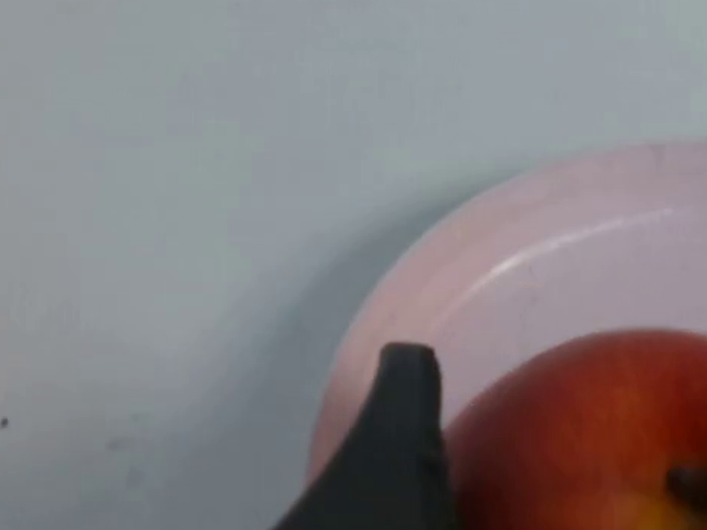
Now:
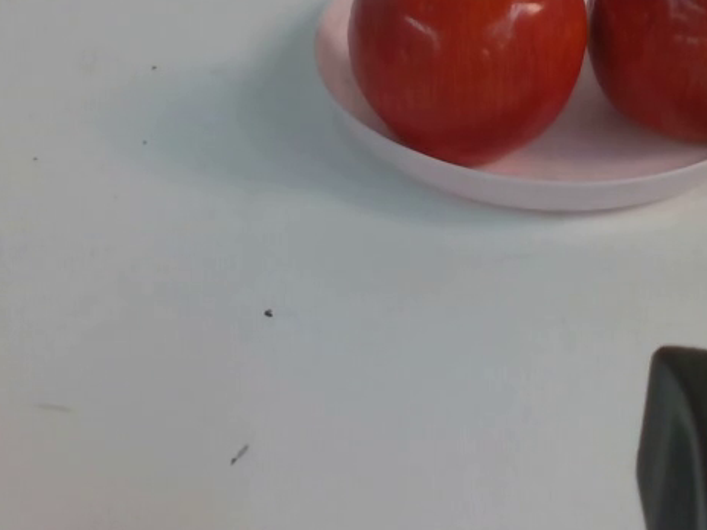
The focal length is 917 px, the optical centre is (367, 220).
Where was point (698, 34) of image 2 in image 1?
out of view
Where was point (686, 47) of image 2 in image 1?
out of view
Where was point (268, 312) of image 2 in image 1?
out of view
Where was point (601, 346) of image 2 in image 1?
out of view
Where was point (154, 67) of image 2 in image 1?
[17, 412]
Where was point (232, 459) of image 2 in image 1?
out of view
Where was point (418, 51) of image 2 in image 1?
out of view
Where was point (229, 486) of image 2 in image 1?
out of view
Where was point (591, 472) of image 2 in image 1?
out of view
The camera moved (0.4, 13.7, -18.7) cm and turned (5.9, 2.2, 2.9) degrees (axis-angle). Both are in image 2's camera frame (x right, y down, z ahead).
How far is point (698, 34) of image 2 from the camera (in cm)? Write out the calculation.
Match in image 1: out of view, so can't triangulate
Depth ≈ 28.3 cm
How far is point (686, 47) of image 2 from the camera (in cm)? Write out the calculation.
Match in image 1: out of view, so can't triangulate
Depth ≈ 28.6 cm
